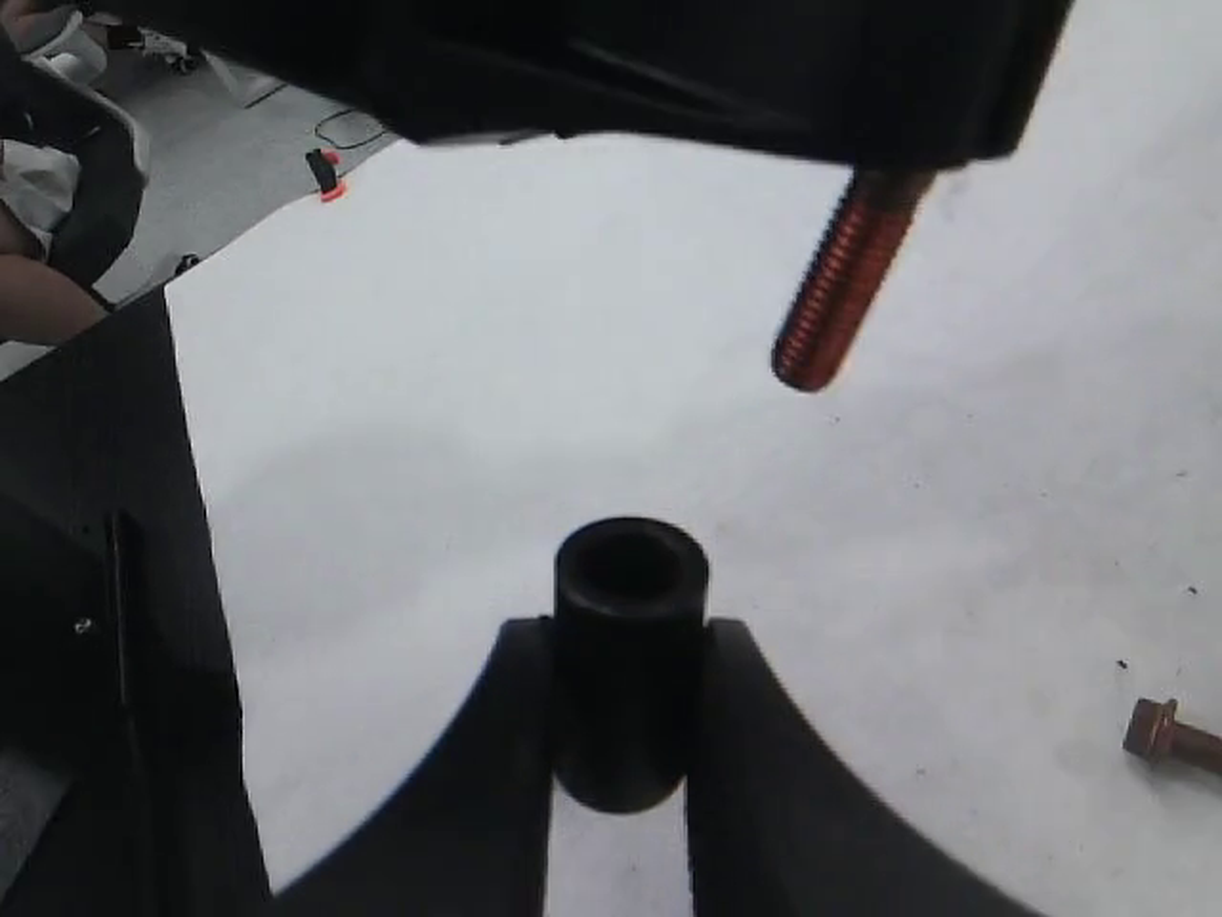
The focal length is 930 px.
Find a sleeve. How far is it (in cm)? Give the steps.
Pixel: (631, 575)
Opposite edges: (616, 813), (635, 515)
Apparent size = √((635 − 616)² + (813 − 515)²) = 299 px
Physical size ≈ 3.7 cm
Depth = focal length × physical size / apparent size = 930 × 3.7 / 299 = 11.5 cm
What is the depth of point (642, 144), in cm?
53.4
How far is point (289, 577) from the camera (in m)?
0.429
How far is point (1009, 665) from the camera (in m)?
0.289
